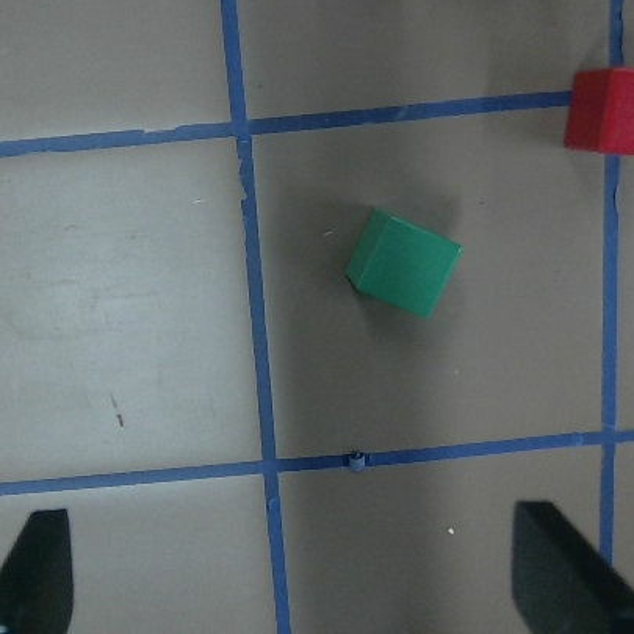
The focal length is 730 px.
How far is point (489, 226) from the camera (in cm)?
48.3
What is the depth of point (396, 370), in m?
0.505
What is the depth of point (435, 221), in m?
0.482
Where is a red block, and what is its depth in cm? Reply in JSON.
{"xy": [626, 110], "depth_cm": 41.8}
